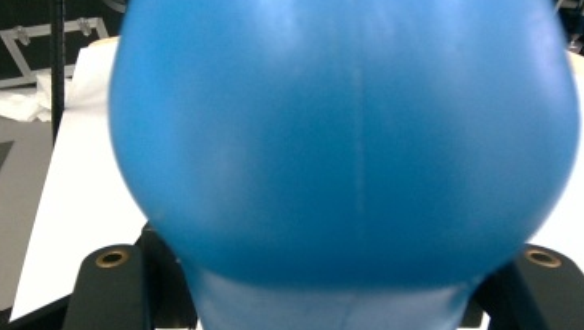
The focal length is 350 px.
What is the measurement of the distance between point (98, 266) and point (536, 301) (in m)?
0.08

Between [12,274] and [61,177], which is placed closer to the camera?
[61,177]

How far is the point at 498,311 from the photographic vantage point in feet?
0.24

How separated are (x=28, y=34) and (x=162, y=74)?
75.09 inches

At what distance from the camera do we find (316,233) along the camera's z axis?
4.7 cm

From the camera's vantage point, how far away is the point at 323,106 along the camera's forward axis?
43mm

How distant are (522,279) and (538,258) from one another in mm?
12

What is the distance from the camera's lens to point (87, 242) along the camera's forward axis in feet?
0.72

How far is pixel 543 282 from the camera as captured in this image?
0.227 feet

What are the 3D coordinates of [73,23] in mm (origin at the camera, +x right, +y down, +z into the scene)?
(-935, -607, 1447)

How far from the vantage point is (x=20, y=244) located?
103.7 cm

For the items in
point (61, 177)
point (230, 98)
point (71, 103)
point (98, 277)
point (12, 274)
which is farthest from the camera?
point (12, 274)

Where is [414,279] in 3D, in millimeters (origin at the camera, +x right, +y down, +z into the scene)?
(19, 17, 54)

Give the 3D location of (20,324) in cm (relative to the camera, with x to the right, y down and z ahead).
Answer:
(-5.4, 3.2, 6.5)

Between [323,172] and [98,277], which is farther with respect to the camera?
[98,277]

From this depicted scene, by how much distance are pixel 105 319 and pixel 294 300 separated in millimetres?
32

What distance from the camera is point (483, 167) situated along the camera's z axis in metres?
0.05

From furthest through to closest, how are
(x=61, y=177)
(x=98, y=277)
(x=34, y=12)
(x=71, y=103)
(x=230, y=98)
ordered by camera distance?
1. (x=34, y=12)
2. (x=71, y=103)
3. (x=61, y=177)
4. (x=98, y=277)
5. (x=230, y=98)

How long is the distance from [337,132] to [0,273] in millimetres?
1298

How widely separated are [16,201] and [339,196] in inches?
59.62

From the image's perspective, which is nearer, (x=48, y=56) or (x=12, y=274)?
(x=12, y=274)

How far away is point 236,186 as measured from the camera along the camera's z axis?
1.81 inches

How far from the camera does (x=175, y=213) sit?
0.168 feet
